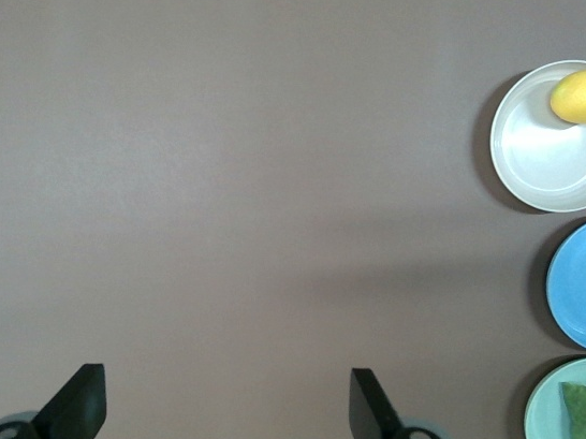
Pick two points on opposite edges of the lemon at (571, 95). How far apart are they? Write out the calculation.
Actual size ≈ 6.0 cm
Endpoints: (571, 73), (571, 122)
Apparent size = 122 − 73 = 49 px
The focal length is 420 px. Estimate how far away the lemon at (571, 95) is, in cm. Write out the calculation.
Depth = focal length × actual size / apparent size = 420 × 6.0 / 49 = 51.4 cm
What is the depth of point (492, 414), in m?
0.61
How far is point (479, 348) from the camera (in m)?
0.60
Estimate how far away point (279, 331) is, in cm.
60.1
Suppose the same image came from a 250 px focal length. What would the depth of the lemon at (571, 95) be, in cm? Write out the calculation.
Depth = focal length × actual size / apparent size = 250 × 6.0 / 49 = 30.6 cm
